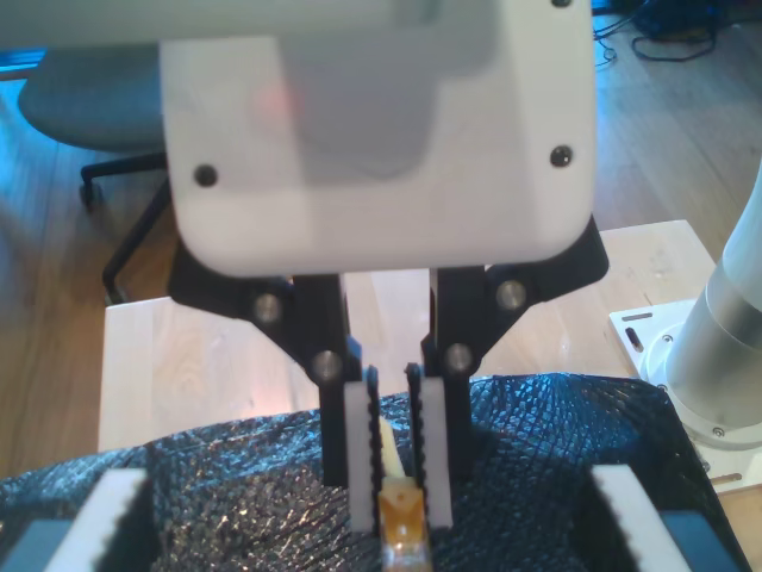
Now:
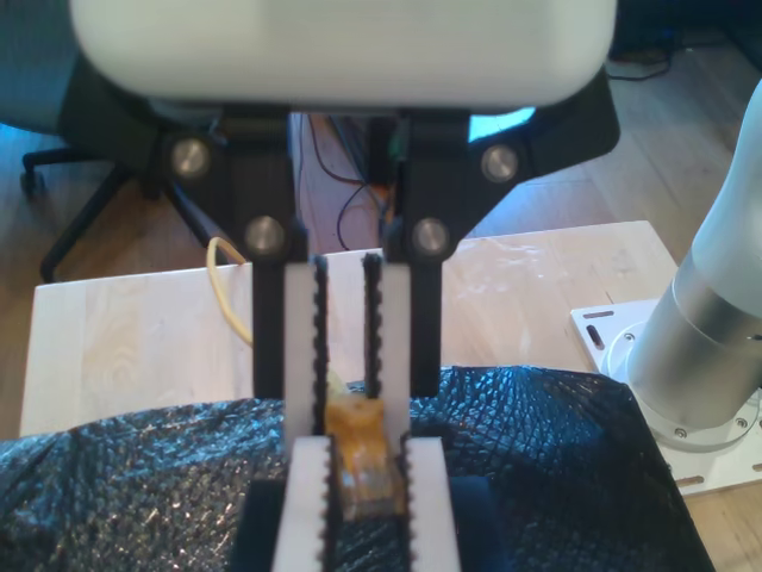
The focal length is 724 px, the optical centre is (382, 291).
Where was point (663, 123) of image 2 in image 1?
[709, 104]
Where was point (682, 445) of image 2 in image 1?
[720, 443]
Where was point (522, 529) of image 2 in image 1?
[562, 530]
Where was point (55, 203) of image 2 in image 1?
[113, 212]
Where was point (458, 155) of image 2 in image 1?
moved
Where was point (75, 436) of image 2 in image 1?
[150, 450]
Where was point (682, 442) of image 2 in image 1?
[720, 441]
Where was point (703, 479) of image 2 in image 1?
[741, 476]
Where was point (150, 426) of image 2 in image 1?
[217, 439]
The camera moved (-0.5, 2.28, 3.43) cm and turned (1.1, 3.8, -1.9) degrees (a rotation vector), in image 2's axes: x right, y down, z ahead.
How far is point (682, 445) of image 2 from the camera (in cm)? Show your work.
In image 1: (720, 443)
Lens distortion: small
Corrected for the turn = (720, 443) rotated by (-1.1, -3.8, 1.9) degrees = (659, 463)
Shift in x = 659 − 682 = -23 px
Pixels from centre = 659 − 382 = 277 px
Depth = (focal length × move right − pixels from centre × move ahead) / shift = (724 × (-0.5) − 277 × 3.43) / (-23) = (-362 − 950.11) / (-23) = -1312.11 / (-23) = 57.0 cm
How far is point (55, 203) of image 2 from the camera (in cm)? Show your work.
In image 1: (113, 212)
Lens distortion: small
Corrected for the turn = (113, 212) rotated by (-1.1, -3.8, 1.9) degrees = (60, 214)
Shift in y = 214 − 203 = 11 px
Pixels from centre = 214 − 291 = -77 px
Depth = (focal length × move down − pixels from centre × move ahead) / shift = (724 × 2.28 − (-77) × 3.43) / 11 = (1650.72 − (-264.11)) / 11 = 1914.83 / 11 = 174.1 cm
